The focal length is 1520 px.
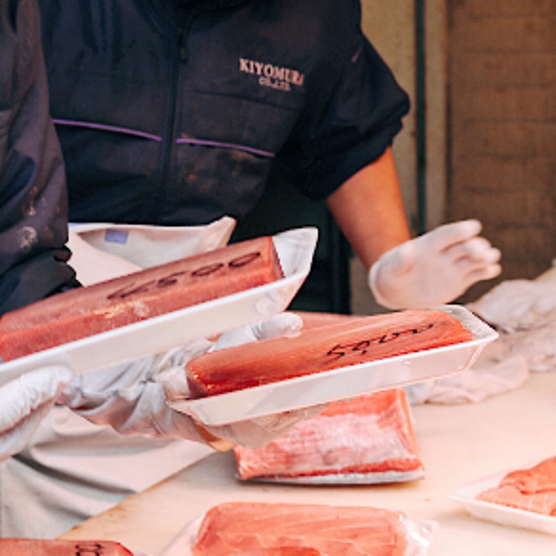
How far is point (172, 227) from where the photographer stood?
2.79 meters

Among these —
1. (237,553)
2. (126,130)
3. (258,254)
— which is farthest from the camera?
(126,130)

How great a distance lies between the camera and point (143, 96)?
2.71 m

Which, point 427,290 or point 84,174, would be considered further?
point 84,174

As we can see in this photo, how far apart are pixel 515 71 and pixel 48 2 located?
2814mm

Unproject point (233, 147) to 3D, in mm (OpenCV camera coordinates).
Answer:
(-83, -241, 2805)

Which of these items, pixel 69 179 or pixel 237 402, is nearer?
pixel 237 402

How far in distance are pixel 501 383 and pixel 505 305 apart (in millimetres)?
427

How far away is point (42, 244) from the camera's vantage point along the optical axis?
2.13 metres

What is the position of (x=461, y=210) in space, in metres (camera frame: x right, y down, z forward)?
(0.65, -0.24, 5.37)

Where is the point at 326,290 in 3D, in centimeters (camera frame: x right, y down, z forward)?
(11, 3, 360)

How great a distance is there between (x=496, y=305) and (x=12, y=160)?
1.31m

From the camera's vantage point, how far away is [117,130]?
271 centimetres

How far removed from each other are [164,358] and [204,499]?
28cm

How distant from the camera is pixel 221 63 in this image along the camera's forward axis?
2.75 m

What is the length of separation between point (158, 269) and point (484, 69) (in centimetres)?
384

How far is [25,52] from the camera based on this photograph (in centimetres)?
210

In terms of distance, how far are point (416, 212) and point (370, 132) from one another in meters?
2.34

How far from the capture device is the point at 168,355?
6.60 ft

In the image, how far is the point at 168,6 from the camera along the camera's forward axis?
2.71 m

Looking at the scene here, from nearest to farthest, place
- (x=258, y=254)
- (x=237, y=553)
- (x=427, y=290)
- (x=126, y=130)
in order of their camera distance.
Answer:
1. (x=258, y=254)
2. (x=237, y=553)
3. (x=427, y=290)
4. (x=126, y=130)

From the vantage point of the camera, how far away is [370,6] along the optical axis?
5.30 m
